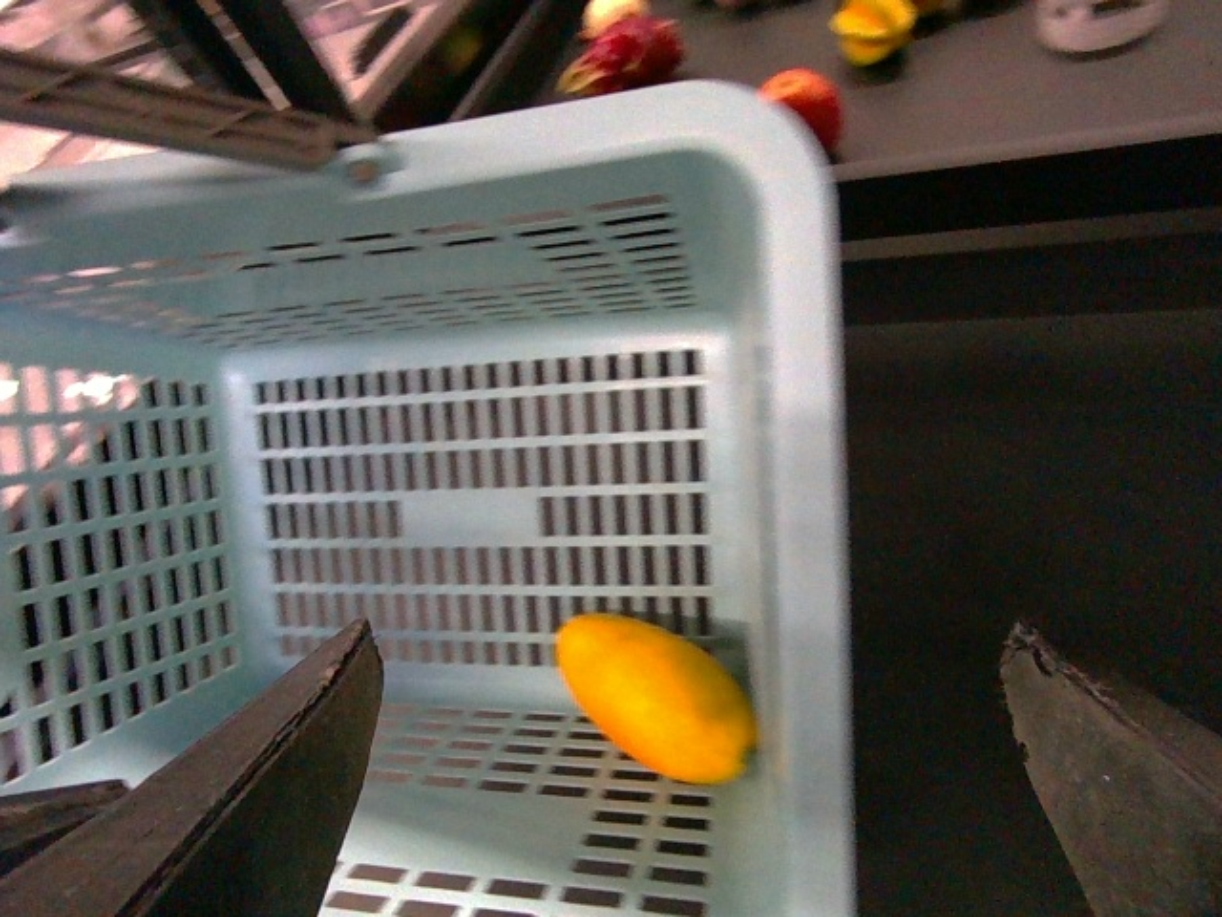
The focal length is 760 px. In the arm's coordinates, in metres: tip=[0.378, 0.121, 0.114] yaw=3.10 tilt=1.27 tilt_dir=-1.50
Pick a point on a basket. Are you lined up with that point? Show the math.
Basket: at (478, 383)
Going straight down, the gripper lands at: (826, 886)
Error right in the image ~ -0.140 m
Error up in the image ~ 0.253 m
Image right, in the arm's axes = (cos(yaw), sin(yaw)) = (cos(3.10), sin(3.10)) = (-0.999, 0.042)
Image up, in the arm's axes = (-sin(yaw), cos(yaw)) = (-0.042, -0.999)
Move = error right * image right + error up * image up = -0.140 * (-0.999, 0.042) + 0.253 * (-0.042, -0.999) = (0.129, -0.259) m
New position = tip + move = (0.378, 0.121) + (0.129, -0.259) = (0.507, -0.138) m
Length of the move = sqrt(0.129**2 + (-0.259)**2) = 0.289 m
Lined up (within 0.02 m)? 0.289 >= 0.02, so no
